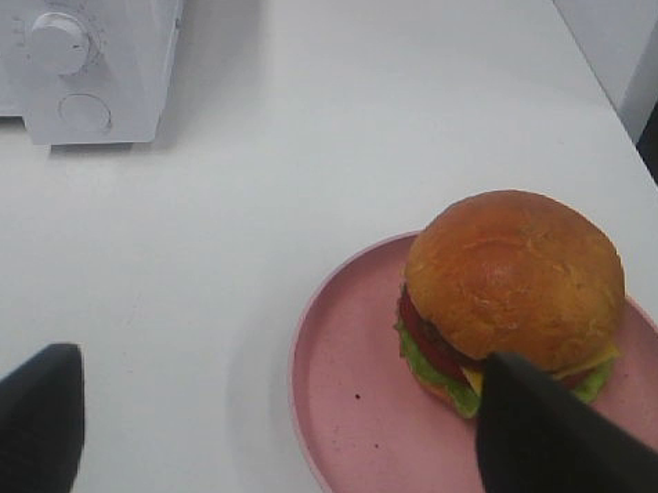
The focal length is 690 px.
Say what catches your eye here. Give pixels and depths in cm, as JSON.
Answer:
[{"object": "burger", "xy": [512, 304], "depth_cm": 33.0}]

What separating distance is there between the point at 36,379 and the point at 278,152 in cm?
43.3

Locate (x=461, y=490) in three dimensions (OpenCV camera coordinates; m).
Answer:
(0.065, 0.120, 0.354)

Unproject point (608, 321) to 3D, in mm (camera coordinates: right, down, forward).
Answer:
(124, 33, 321)

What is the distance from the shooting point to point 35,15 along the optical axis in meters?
0.417

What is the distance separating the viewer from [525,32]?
0.636 m

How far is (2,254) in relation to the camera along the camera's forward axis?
0.448m

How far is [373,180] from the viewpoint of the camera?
0.504m

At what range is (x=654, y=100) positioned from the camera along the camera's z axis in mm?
559

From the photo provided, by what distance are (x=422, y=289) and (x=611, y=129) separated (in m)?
0.274

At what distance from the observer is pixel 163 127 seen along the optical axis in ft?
1.758

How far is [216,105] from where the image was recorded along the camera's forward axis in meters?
0.557

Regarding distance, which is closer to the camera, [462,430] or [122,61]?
[462,430]

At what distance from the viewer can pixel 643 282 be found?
449 millimetres

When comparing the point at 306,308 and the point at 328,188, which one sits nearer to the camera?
the point at 306,308

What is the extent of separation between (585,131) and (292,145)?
0.225 m

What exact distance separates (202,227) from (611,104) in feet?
1.146
